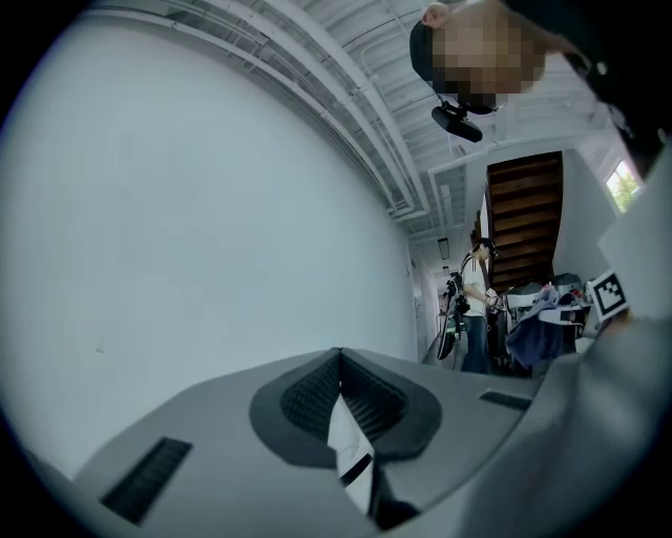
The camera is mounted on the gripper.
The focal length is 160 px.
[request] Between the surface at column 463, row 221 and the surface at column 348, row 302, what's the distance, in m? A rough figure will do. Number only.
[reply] 2.7
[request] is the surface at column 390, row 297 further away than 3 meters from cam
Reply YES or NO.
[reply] NO
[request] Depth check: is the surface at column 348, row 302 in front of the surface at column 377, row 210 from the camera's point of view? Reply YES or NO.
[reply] YES
